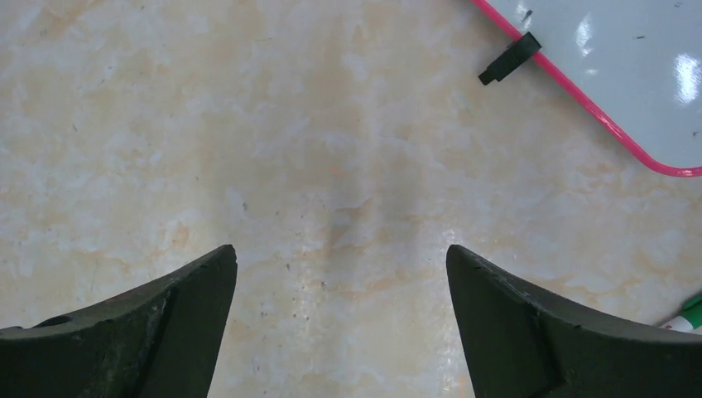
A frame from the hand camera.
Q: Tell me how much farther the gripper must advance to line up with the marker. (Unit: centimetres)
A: Approximately 1.1 cm
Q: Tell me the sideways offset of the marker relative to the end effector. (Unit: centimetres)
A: Right by 22.9 cm
